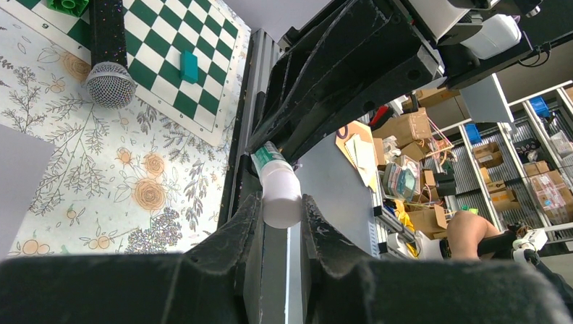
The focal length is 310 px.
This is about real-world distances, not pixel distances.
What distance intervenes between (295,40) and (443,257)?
1.01m

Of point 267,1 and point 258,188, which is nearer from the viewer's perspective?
point 258,188

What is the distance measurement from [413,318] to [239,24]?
2.437ft

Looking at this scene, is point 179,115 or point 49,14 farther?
point 179,115

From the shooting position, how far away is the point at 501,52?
1.466 feet

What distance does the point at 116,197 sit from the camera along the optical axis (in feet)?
1.14

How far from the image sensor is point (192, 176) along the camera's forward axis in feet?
1.45

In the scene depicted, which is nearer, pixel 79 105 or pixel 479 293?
pixel 479 293

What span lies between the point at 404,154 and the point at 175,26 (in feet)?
10.61

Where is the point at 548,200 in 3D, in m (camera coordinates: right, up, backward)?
(2.722, -0.402, -3.198)

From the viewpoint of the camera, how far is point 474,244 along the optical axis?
96.1cm

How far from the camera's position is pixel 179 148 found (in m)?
0.44

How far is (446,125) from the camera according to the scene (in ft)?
13.84

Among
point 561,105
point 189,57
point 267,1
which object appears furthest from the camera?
point 561,105

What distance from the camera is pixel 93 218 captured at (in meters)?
0.32

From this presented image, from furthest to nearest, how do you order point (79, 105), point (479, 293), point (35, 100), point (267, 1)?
point (267, 1)
point (79, 105)
point (35, 100)
point (479, 293)

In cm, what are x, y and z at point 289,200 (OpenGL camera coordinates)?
(0.1, -1.7, -13.8)

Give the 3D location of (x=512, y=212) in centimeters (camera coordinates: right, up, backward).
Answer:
(251.0, -55.8, -342.3)

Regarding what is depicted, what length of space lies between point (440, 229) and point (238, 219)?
337.1cm

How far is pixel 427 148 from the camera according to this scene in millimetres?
3448

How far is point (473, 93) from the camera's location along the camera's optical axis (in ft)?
3.35

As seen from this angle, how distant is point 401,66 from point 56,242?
33.0cm

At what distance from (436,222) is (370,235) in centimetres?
260.7
